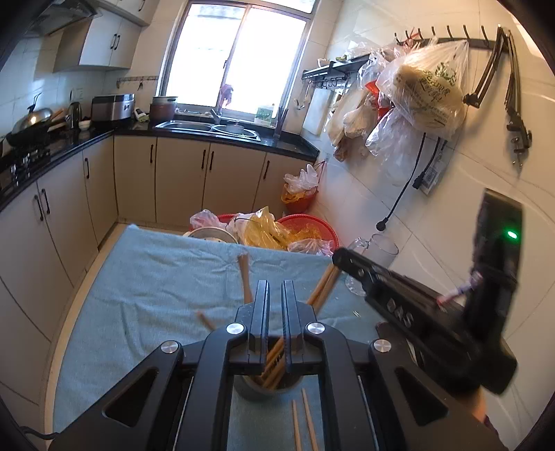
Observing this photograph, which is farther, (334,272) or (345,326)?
(345,326)

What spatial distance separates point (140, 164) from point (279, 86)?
4.345 ft

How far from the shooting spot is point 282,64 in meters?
1.459

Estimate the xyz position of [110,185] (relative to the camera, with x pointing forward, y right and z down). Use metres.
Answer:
(1.172, -1.190, -0.332)

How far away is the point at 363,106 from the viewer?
74.3 cm

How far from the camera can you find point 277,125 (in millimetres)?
1642

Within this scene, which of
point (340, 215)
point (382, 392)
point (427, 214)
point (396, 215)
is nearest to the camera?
point (382, 392)

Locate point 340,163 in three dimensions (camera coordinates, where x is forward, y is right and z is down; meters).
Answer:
(1.066, 0.347, -0.360)

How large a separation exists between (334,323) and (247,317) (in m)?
0.393

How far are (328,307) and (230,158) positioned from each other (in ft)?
3.736

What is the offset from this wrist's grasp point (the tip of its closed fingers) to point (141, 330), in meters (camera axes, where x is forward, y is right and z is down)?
(0.152, -0.230, 0.134)

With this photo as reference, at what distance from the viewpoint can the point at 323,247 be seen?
0.904 m

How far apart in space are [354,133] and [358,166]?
15.8 cm

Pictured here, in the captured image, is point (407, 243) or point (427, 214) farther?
point (407, 243)

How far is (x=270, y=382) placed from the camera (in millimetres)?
210

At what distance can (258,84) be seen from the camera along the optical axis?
154.8 cm

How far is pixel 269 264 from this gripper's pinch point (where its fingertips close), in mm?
395

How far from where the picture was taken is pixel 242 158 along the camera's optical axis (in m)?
1.313

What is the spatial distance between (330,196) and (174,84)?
1664mm

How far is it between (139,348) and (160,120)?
1.663 m

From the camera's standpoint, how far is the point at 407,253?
59.2 cm

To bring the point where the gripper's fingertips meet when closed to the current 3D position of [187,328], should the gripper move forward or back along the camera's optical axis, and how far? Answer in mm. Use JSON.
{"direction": "forward", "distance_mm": 192}

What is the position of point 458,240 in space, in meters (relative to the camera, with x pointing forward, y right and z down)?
(0.409, 0.482, 0.024)

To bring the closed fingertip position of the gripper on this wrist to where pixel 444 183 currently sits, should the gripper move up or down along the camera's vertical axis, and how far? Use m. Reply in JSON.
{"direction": "up", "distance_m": 0.172}

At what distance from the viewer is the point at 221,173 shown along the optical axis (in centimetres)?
135.4

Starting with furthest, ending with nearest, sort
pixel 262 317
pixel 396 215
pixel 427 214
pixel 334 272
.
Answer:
pixel 396 215, pixel 427 214, pixel 334 272, pixel 262 317
